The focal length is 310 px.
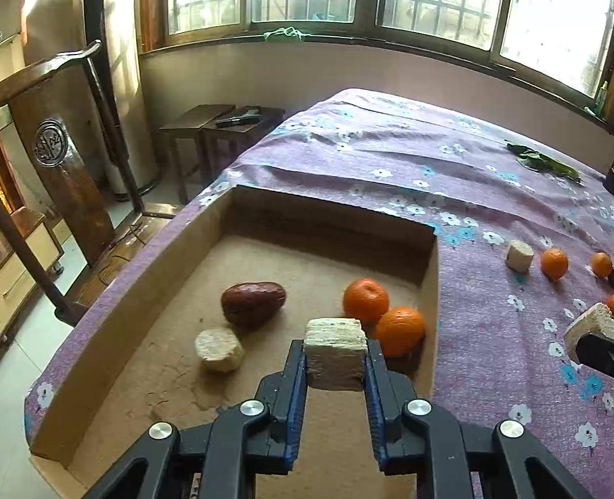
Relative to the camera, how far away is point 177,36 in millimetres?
1445

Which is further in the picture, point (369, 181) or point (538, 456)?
point (369, 181)

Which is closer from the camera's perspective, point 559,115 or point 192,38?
point 559,115

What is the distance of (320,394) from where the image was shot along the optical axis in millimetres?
178

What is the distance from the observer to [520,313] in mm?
228

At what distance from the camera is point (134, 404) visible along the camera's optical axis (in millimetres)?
163

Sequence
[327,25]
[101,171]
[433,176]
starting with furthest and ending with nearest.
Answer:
1. [101,171]
2. [327,25]
3. [433,176]

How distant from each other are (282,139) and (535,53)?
1.475 m

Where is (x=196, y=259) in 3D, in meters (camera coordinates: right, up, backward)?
(-0.100, -0.008, -0.261)

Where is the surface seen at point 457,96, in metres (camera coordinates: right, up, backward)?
(0.644, 0.692, -1.108)

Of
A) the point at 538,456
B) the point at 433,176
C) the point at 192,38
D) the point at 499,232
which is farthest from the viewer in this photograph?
the point at 192,38

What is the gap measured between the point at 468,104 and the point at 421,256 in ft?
4.021

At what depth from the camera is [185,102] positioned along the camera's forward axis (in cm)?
158.4

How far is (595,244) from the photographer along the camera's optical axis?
0.985 feet

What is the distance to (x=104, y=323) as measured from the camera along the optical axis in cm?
17.0

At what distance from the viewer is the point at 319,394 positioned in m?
0.178

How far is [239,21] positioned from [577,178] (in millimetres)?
1677

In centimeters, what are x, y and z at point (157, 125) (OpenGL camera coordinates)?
(-100.5, 82.6, -172.9)

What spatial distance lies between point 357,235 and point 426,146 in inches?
11.88

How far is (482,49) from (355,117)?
108.7 centimetres

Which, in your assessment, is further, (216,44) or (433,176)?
(216,44)

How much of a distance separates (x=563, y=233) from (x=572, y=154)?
1.186 m

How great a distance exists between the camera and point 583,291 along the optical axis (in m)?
0.244
